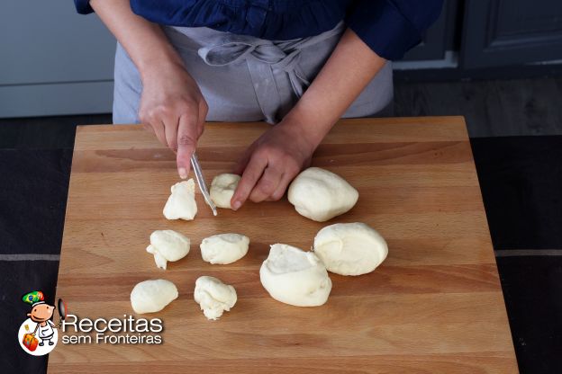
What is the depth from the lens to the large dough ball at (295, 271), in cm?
89.0
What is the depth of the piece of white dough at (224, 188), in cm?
101.7
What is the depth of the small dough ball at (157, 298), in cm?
88.9
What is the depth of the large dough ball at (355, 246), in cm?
92.6
